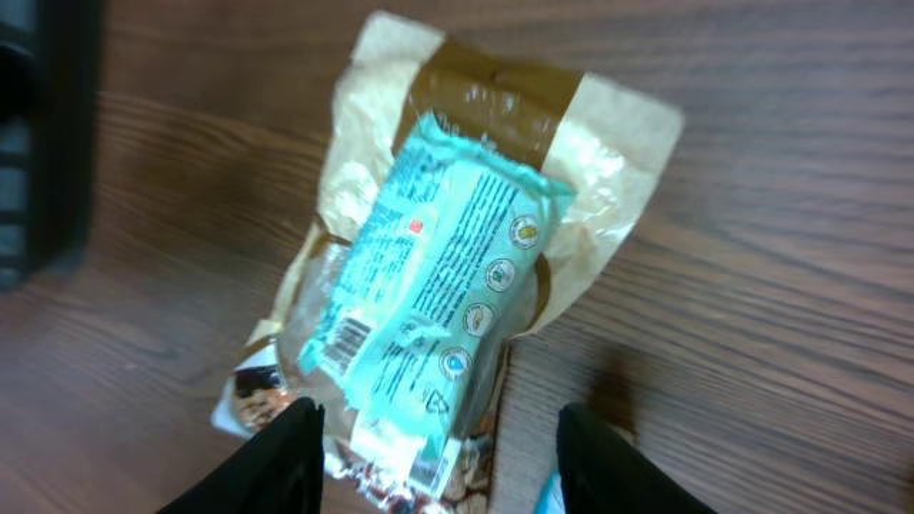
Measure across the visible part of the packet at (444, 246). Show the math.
Physical span: about 21.8 cm
Edge pixels: (339, 477), (529, 63)
Apparent span = sqrt((529 - 339)^2 + (477 - 63)^2) = 456 px
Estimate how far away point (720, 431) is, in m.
0.188
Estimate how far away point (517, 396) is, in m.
0.222
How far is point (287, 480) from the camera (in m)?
0.069
